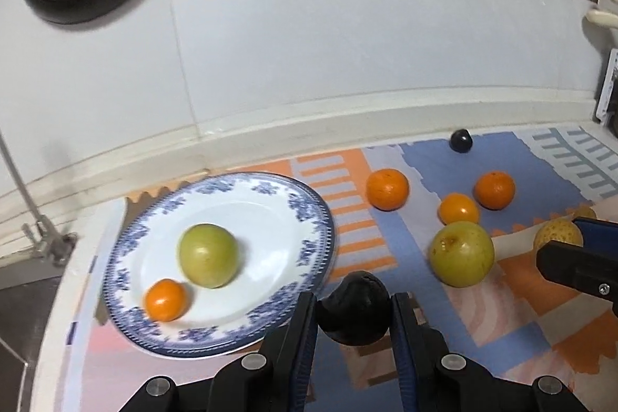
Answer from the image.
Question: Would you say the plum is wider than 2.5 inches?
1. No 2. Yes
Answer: 1

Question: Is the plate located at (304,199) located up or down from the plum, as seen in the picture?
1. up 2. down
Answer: 1

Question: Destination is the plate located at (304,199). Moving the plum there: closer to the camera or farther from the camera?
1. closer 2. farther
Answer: 2

